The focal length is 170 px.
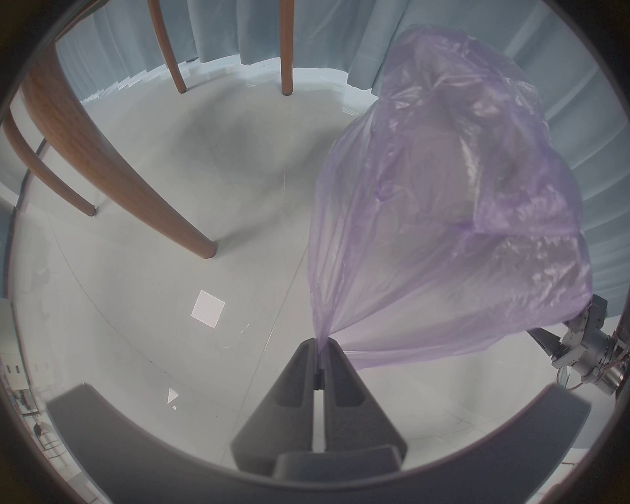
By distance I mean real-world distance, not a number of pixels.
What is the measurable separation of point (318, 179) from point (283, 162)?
0.074 meters

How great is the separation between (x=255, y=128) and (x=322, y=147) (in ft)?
0.488

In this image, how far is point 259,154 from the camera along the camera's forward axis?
0.933 ft

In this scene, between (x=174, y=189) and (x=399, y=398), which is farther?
(x=174, y=189)

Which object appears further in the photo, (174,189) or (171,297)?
(174,189)

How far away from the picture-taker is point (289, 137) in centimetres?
30.1

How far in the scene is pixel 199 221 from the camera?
9.62 inches

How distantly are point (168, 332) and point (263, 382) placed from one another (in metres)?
0.169

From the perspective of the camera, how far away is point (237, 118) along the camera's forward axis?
30.0cm

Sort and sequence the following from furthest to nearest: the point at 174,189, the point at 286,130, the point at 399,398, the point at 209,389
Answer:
1. the point at 286,130
2. the point at 174,189
3. the point at 399,398
4. the point at 209,389

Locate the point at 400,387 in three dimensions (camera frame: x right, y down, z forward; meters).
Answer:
(0.146, 0.231, 0.222)

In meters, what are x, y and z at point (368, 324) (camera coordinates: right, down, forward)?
(0.076, 0.103, 0.224)

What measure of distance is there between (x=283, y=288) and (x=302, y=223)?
0.339 feet

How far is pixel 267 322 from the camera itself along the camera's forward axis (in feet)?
0.742

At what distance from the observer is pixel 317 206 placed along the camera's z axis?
26.9 cm

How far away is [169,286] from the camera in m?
0.216

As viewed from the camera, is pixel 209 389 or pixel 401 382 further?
pixel 401 382

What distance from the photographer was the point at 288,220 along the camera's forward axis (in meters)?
0.263

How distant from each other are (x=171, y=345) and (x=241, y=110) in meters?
0.494

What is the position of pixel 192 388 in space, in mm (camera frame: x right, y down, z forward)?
(-192, 215, 184)

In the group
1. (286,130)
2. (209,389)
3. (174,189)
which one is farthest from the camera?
(286,130)

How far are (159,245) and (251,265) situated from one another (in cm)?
17.3

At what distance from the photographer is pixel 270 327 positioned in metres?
0.225
